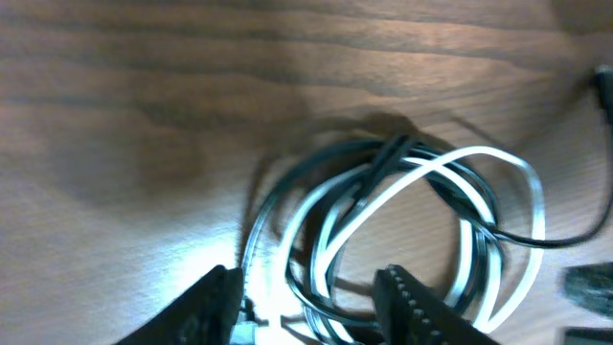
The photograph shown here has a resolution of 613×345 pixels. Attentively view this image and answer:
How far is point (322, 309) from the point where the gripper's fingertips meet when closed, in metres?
0.05

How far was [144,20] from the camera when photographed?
11.4cm

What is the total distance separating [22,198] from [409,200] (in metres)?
0.16

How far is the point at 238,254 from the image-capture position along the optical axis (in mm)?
137

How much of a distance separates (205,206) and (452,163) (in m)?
0.12

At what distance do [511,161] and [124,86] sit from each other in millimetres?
191

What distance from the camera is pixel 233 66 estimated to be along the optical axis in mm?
125

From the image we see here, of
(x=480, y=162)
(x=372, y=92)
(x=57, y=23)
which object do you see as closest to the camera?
(x=57, y=23)

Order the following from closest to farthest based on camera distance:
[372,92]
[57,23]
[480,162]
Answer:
[57,23] < [372,92] < [480,162]

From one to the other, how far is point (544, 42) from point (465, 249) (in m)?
0.12

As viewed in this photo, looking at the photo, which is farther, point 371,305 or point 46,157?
point 371,305

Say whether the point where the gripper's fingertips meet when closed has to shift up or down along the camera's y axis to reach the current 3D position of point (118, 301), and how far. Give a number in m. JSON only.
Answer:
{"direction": "down", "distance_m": 0.019}

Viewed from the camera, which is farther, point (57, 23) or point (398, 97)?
point (398, 97)

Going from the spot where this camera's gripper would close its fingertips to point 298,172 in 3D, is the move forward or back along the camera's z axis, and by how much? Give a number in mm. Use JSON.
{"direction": "forward", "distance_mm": 43}

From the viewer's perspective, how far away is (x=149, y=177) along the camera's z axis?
0.400 feet

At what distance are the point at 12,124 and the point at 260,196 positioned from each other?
91 millimetres

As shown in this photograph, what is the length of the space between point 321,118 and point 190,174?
0.06 meters

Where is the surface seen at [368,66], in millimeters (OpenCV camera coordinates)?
(27, -48, 141)

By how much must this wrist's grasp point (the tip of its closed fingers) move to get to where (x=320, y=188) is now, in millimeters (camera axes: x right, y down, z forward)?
(6, -27, 45)

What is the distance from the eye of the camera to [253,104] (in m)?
0.13

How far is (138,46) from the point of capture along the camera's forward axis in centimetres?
11.5

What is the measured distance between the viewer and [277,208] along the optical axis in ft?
0.46

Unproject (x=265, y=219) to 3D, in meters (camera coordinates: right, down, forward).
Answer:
(-0.019, 0.021, 0.138)

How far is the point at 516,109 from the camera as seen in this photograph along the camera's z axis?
0.17 metres

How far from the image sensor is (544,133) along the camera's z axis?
0.584ft

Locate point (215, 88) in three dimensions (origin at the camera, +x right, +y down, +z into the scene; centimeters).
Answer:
(-3.7, -3.4, 12.4)

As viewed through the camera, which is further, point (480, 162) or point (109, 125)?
point (480, 162)
